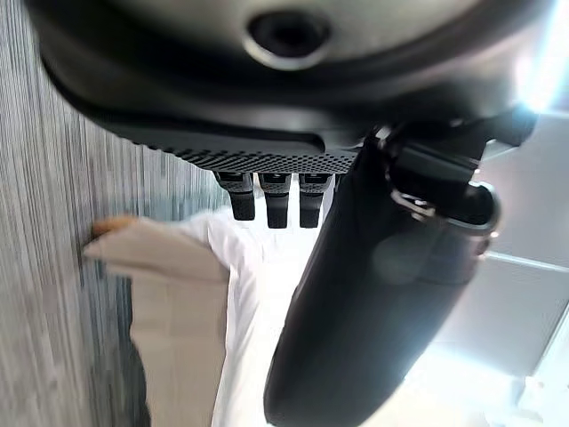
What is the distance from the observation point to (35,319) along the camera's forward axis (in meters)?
0.711

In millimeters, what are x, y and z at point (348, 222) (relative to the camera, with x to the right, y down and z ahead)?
(11, 0, 59)

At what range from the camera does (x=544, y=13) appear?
3.7 centimetres

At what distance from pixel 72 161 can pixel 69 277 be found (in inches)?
13.29

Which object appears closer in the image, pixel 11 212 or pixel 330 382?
pixel 330 382

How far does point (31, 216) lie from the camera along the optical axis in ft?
2.166

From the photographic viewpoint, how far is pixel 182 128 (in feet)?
0.198

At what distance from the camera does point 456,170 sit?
0.056 m

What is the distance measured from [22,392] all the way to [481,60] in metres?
1.108

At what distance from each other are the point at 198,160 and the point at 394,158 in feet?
0.196

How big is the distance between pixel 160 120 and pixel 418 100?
0.172ft

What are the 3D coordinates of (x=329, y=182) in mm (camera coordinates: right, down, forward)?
(17, -22, 142)

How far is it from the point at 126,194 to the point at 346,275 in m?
1.052

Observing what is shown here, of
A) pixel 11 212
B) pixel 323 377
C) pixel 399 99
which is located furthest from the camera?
pixel 11 212

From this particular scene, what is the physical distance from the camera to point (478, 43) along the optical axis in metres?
0.042

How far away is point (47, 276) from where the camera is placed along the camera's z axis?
0.725m

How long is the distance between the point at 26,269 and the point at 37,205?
163 millimetres

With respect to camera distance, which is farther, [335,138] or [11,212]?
[11,212]

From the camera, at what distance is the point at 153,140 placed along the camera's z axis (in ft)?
0.220

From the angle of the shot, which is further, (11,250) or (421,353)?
(11,250)

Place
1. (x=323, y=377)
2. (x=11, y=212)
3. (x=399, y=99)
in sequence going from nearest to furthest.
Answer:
(x=399, y=99)
(x=323, y=377)
(x=11, y=212)

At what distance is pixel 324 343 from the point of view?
0.068m

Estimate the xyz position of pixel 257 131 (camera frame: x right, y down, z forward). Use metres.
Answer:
(-0.009, -0.021, 0.060)
